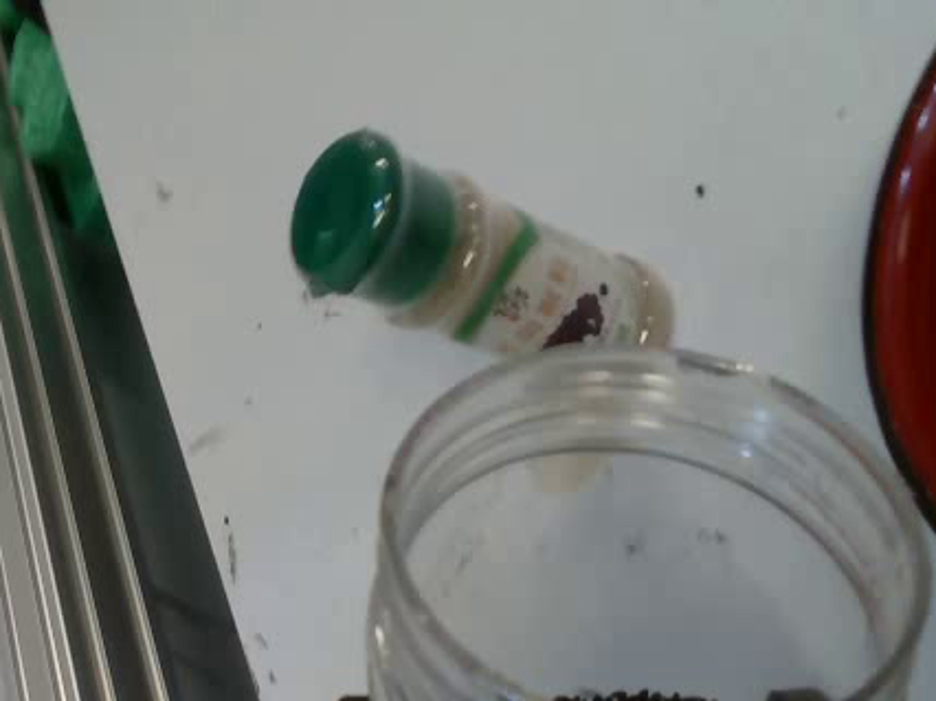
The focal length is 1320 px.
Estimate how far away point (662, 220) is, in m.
0.364
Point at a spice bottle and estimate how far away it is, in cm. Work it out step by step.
Position in the image: (475, 249)
Opposite edges: (449, 337), (514, 205)
Span in pixels = √((514 - 449)² + (337 - 205)²) = 147 px
Real span ≈ 3.5 cm
Distance = focal length × real span / span in pixels = 1320 × 3.5 / 147 = 31.4 cm
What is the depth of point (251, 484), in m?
0.502
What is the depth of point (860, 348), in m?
0.311
